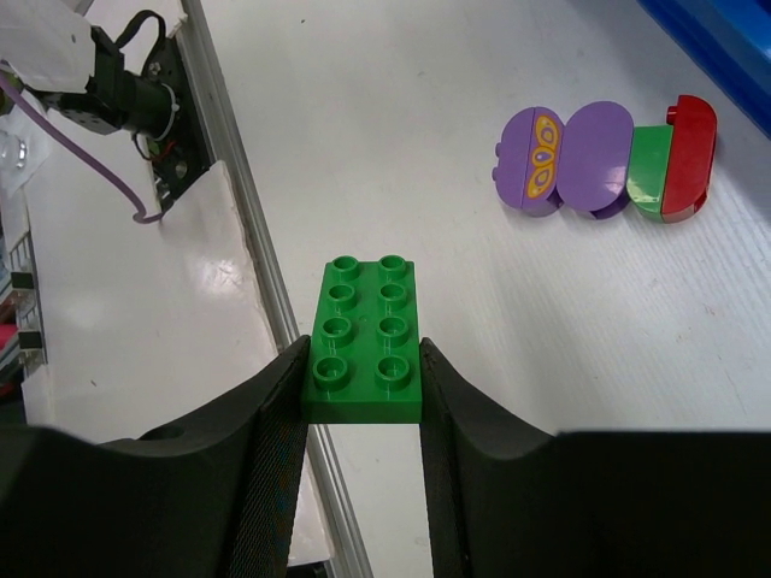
the purple oval lego at pixel <598, 133> long side: 6.4 cm
estimated width of the green brick at pixel <363, 378>: 3.1 cm
required jaw opening for the purple oval lego at pixel <598, 133>: 3.7 cm
